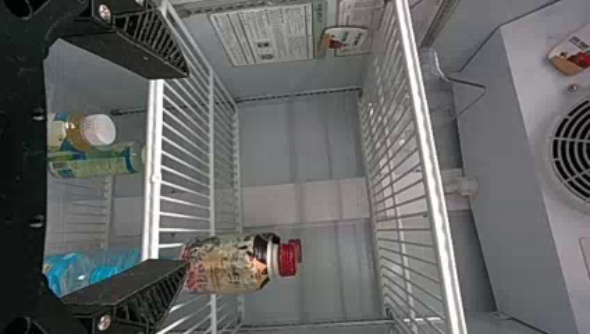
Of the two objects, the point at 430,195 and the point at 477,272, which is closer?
the point at 430,195

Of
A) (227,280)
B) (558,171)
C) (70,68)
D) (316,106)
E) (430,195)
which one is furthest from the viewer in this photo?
(316,106)

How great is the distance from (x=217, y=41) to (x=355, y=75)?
273mm

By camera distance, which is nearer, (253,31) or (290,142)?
(253,31)

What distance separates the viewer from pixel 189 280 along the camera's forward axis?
0.340 metres

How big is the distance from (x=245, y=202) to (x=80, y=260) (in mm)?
316

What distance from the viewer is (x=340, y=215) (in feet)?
2.022

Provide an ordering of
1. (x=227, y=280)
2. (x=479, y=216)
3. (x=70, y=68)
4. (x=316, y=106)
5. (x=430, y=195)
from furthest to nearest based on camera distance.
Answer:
(x=316, y=106), (x=479, y=216), (x=70, y=68), (x=227, y=280), (x=430, y=195)

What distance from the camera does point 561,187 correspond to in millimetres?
393

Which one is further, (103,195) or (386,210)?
(103,195)

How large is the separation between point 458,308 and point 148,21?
0.315 m

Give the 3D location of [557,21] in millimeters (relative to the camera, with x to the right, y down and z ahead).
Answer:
(376, -211, 439)

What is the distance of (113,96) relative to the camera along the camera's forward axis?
0.608 m

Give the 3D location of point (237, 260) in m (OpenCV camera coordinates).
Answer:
(-0.069, 0.106, 0.335)

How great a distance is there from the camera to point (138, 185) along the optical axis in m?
0.673

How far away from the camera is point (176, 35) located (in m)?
0.399

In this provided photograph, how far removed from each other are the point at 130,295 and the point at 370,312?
56.6cm

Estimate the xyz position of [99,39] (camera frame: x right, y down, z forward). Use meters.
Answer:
(-0.083, -0.052, 0.124)

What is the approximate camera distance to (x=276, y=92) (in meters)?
0.642

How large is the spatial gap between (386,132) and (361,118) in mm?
192

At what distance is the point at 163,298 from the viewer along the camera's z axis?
0.152m

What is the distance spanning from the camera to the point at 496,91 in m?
0.496

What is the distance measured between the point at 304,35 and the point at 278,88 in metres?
0.176
